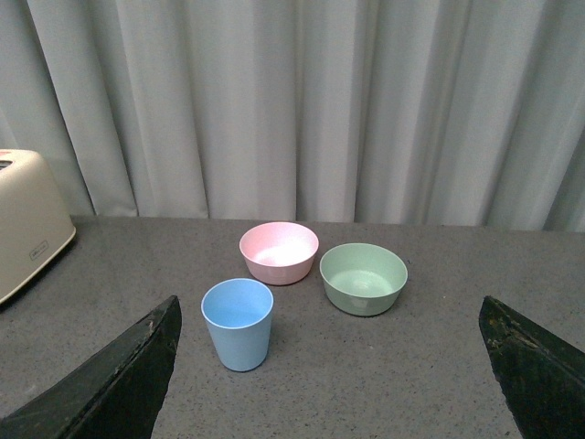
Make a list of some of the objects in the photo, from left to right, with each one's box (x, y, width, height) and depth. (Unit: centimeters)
1. cream toaster: [0, 149, 76, 155]; 54.1 cm
2. gray curtain: [0, 0, 585, 231]; 60.7 cm
3. blue cup: [201, 278, 72, 93]; 43.6 cm
4. pink bowl: [239, 222, 80, 63]; 60.1 cm
5. green bowl: [320, 243, 88, 73]; 54.1 cm

